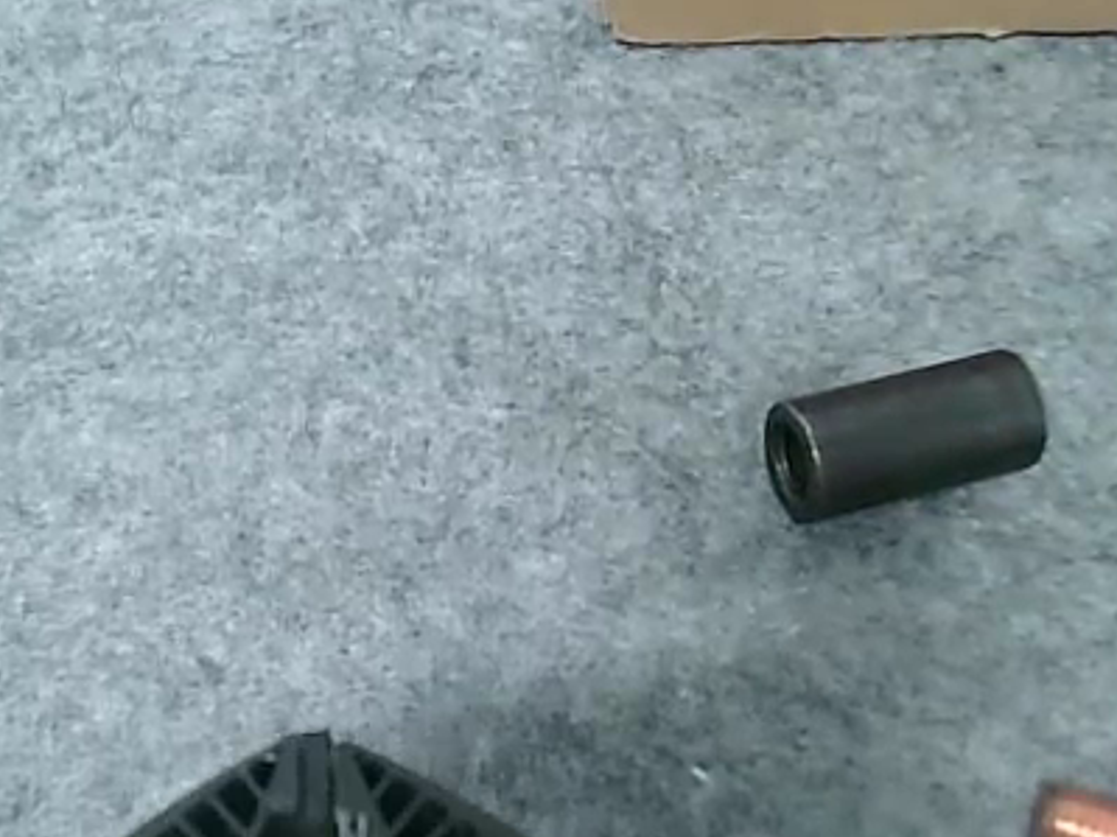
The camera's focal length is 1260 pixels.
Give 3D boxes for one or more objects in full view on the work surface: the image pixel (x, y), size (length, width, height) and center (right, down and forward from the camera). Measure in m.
- black metal cylinder: [953, 424], [0.035, 0.016, 0.017], [0.048, 0.005, 0.188] m

